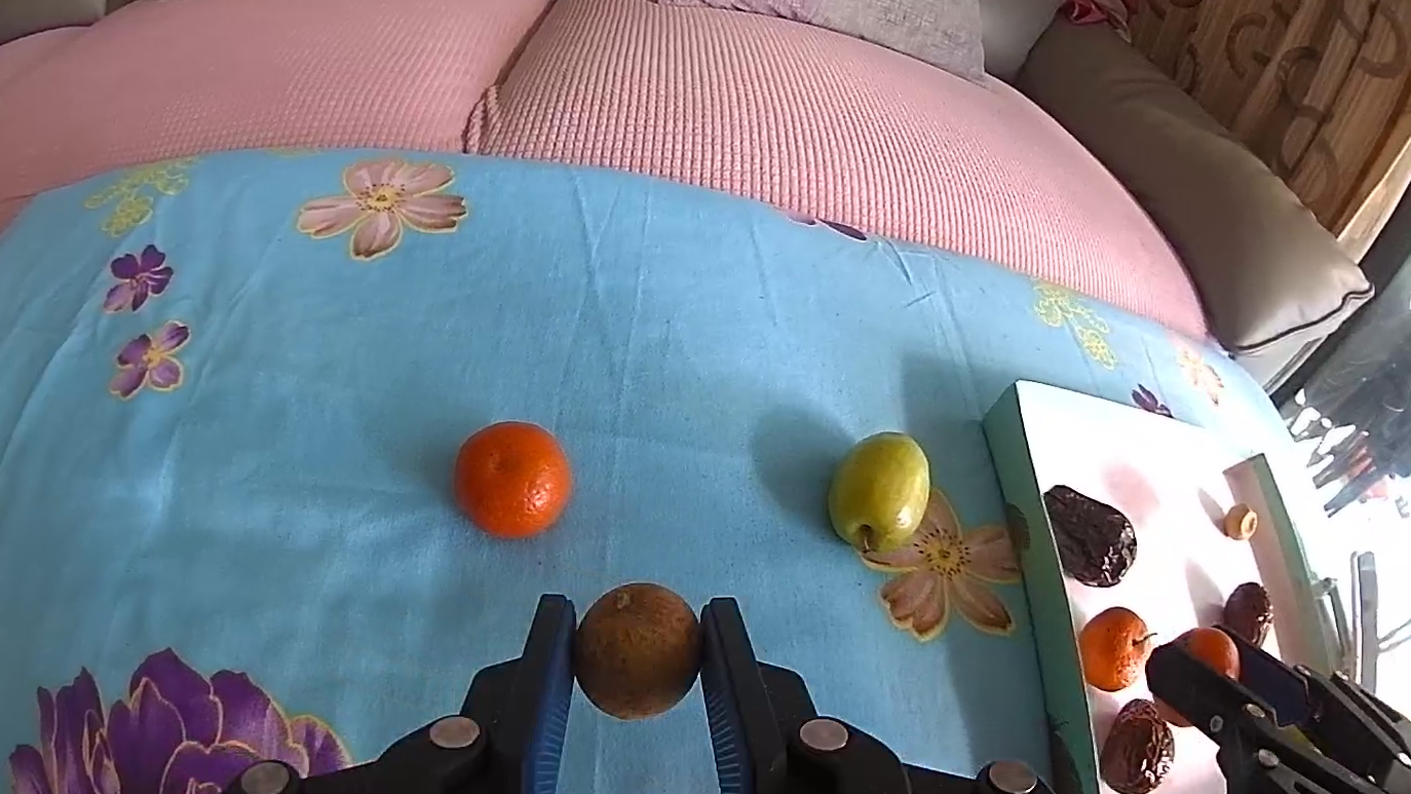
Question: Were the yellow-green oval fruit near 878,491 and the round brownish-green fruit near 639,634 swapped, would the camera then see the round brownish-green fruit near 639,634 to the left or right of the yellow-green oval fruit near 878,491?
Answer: Right.

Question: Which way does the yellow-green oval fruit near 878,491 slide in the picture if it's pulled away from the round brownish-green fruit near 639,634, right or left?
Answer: Right.

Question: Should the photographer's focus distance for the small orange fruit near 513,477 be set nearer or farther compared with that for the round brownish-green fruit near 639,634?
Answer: Farther.

